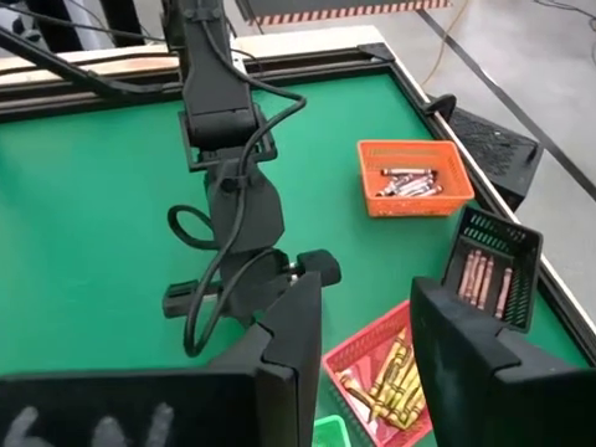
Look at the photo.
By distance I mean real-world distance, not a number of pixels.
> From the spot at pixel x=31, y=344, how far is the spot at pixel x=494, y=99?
approximately 231.5 cm
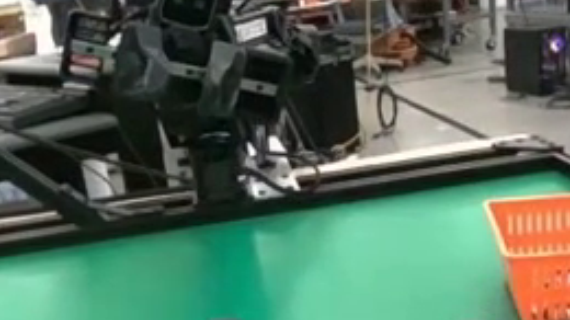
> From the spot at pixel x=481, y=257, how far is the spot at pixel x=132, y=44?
approximately 34.6 cm
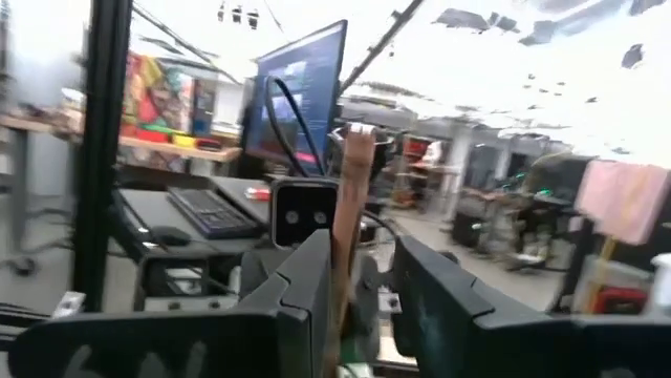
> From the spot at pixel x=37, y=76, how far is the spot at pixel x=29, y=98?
approximately 21.8 cm
